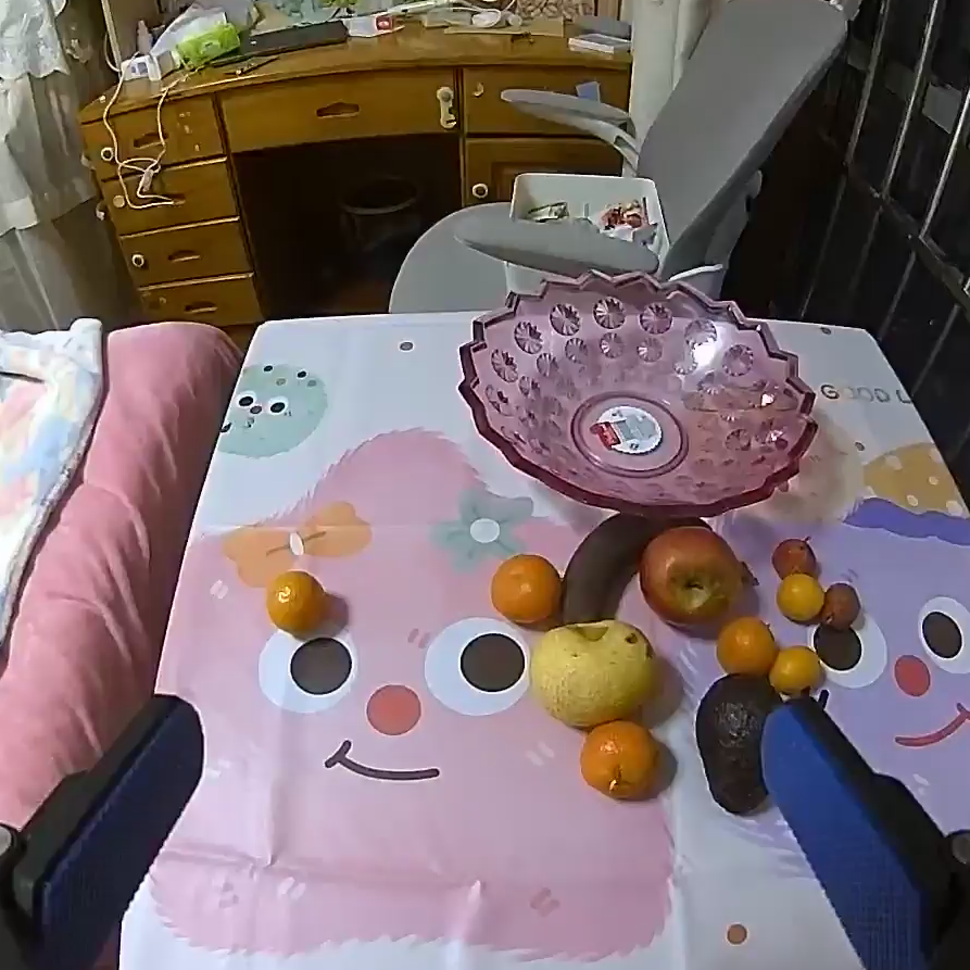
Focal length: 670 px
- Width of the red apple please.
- 6.6 centimeters
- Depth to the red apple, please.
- 40.3 centimeters
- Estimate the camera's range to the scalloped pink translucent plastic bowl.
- 57.4 centimeters
